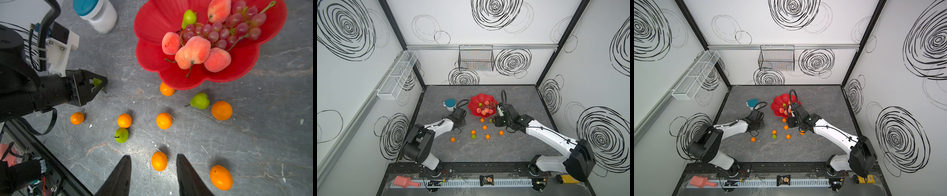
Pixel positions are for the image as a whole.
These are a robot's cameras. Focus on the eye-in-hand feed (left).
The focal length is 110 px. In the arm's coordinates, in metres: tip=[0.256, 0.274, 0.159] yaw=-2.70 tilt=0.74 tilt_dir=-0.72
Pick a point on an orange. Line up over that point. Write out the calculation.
Orange: at (159, 161)
Spot straight below the gripper: (176, 136)
Error right in the picture ≈ -0.029 m
Error up in the picture ≈ -0.040 m
Picture right, in the arm's axes = (cos(yaw), sin(yaw)) = (cos(-2.70), sin(-2.70)) = (-0.904, -0.427)
Picture up, in the arm's axes = (-sin(yaw), cos(yaw)) = (0.427, -0.904)
Move = error right × picture right + error up × picture up = -0.029 × (-0.904, -0.427) + (-0.040) × (0.427, -0.904) = (0.009, 0.049) m
Target = tip + move = (0.256, 0.274) + (0.009, 0.049) = (0.265, 0.323) m
Length of the move = √(0.009² + 0.049²) = 0.050 m
Lined up before moving (within 0.02 m)? 0.050 ≥ 0.02, so no
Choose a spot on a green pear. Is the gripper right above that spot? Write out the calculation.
Green pear: at (188, 17)
Spot straight below the gripper: (176, 136)
Error right in the picture ≈ 0.043 m
Error up in the picture ≈ 0.231 m
Picture right, in the arm's axes = (cos(yaw), sin(yaw)) = (cos(-2.70), sin(-2.70)) = (-0.904, -0.427)
Picture up, in the arm's axes = (-sin(yaw), cos(yaw)) = (0.427, -0.904)
Move = error right × picture right + error up × picture up = 0.043 × (-0.904, -0.427) + 0.231 × (0.427, -0.904) = (0.060, -0.227) m
Target = tip + move = (0.256, 0.274) + (0.060, -0.227) = (0.316, 0.047) m
Length of the move = √(0.060² + (-0.227)²) = 0.235 m
Lined up (within 0.02 m)? 0.235 ≥ 0.02, so no
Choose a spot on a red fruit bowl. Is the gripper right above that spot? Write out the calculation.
Red fruit bowl: at (152, 25)
Spot straight below the gripper: (176, 136)
Error right in the picture ≈ -0.039 m
Error up in the picture ≈ 0.240 m
Picture right, in the arm's axes = (cos(yaw), sin(yaw)) = (cos(-2.70), sin(-2.70)) = (-0.904, -0.427)
Picture up, in the arm's axes = (-sin(yaw), cos(yaw)) = (0.427, -0.904)
Move = error right × picture right + error up × picture up = -0.039 × (-0.904, -0.427) + 0.240 × (0.427, -0.904) = (0.138, -0.200) m
Target = tip + move = (0.256, 0.274) + (0.138, -0.200) = (0.394, 0.074) m
Length of the move = √(0.138² + (-0.200)²) = 0.243 m
Lined up (within 0.02 m)? 0.243 ≥ 0.02, so no
